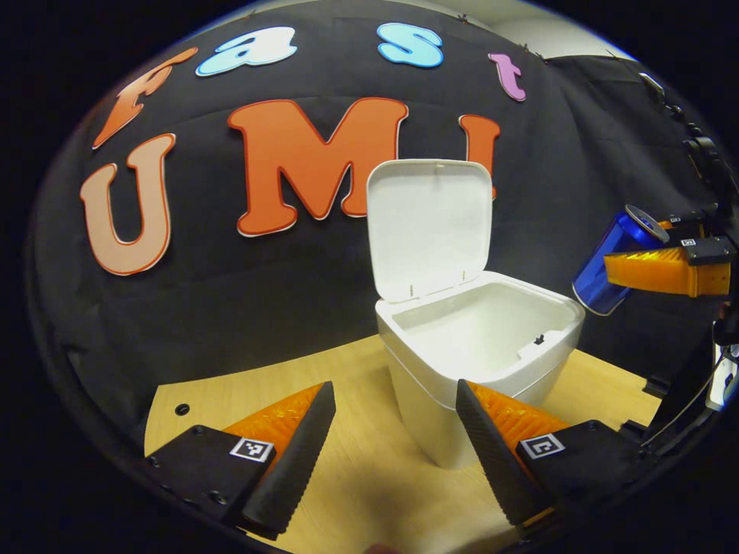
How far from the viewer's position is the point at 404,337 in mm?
236

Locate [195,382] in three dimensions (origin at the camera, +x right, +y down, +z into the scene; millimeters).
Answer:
(-533, 347, 536)

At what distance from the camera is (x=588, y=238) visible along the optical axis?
456 mm

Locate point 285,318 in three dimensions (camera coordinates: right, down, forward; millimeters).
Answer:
(-209, 116, 580)

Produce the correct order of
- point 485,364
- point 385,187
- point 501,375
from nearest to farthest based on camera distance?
point 501,375 < point 385,187 < point 485,364

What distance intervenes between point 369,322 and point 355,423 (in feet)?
1.067

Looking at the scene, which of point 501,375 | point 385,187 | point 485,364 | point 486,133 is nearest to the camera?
point 501,375

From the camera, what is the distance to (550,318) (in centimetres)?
25.4

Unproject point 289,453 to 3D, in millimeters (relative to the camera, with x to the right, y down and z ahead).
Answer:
(-33, 76, 68)

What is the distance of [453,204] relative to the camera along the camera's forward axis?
299 millimetres

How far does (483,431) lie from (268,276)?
20.94 inches

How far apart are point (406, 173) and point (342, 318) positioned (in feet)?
1.556

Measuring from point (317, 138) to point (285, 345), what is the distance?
571 millimetres

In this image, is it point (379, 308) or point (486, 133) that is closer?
point (379, 308)

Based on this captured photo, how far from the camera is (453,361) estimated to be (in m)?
0.388

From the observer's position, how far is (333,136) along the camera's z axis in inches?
17.46

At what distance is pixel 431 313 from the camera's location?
1.102 ft

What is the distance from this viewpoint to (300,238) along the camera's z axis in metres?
0.526

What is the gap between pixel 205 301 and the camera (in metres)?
0.479

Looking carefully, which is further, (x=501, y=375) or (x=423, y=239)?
(x=423, y=239)

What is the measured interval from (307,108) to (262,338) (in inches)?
24.44

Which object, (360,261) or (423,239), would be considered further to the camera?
(360,261)

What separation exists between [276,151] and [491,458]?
0.567m
